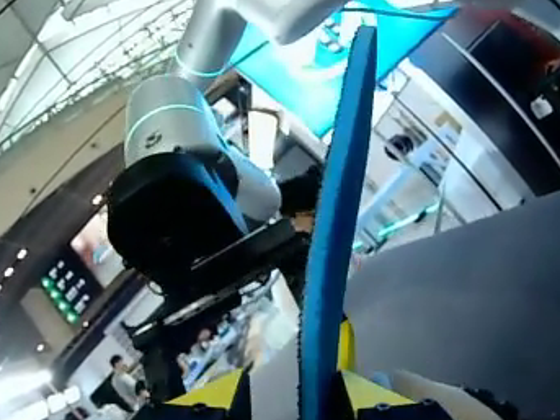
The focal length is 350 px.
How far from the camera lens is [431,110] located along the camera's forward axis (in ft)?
9.304

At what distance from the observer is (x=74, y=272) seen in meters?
6.294

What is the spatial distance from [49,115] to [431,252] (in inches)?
257.30

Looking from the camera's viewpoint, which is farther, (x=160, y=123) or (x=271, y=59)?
(x=271, y=59)

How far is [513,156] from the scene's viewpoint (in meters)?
1.599

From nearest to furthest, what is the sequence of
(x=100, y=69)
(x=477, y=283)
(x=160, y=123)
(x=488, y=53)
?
(x=160, y=123) → (x=477, y=283) → (x=488, y=53) → (x=100, y=69)

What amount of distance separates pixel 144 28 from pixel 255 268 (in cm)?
621.2

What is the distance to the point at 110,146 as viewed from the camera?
5.855m

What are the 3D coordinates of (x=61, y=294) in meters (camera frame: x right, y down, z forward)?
(-4.661, 1.685, 6.103)

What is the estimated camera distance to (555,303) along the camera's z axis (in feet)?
0.665

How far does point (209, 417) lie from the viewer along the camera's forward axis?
76 mm

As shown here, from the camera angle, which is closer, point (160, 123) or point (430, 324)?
point (160, 123)

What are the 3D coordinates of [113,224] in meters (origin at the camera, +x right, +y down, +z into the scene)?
(-0.092, 0.007, 0.175)

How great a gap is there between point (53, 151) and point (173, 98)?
622.5 centimetres

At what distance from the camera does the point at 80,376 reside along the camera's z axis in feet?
18.643

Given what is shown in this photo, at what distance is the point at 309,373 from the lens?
0.099 m

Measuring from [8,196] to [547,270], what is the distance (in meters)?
6.739
